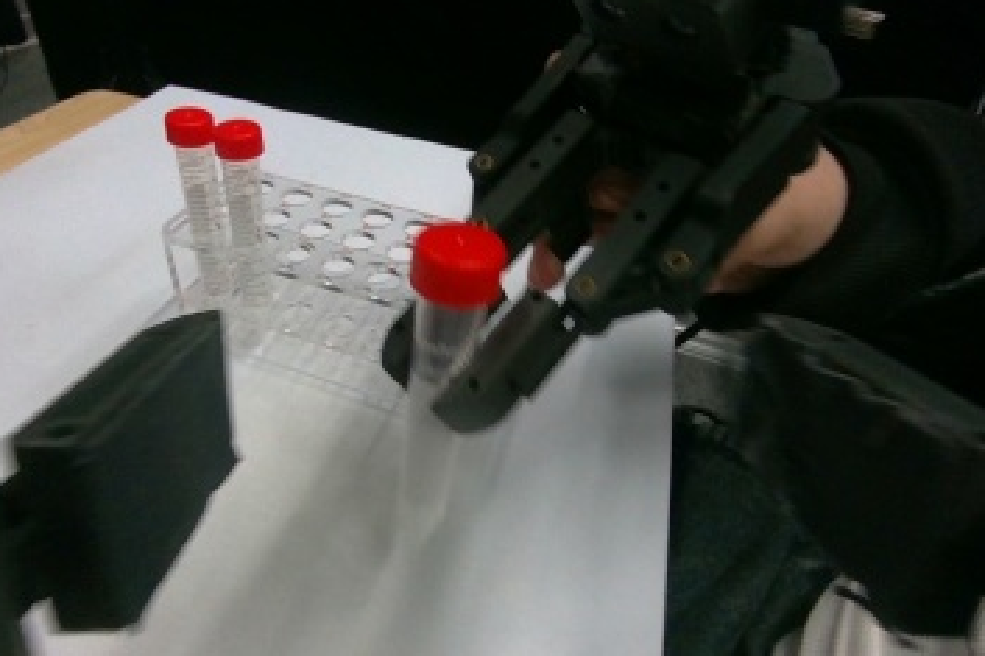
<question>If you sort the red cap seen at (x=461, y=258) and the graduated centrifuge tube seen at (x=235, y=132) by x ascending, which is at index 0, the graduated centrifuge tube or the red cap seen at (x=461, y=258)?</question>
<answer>the graduated centrifuge tube</answer>
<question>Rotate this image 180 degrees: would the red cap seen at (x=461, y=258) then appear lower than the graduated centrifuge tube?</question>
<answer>no</answer>
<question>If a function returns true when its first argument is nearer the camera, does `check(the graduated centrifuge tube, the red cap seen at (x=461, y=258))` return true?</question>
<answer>no</answer>
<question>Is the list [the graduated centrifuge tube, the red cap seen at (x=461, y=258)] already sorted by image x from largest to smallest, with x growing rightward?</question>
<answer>no</answer>
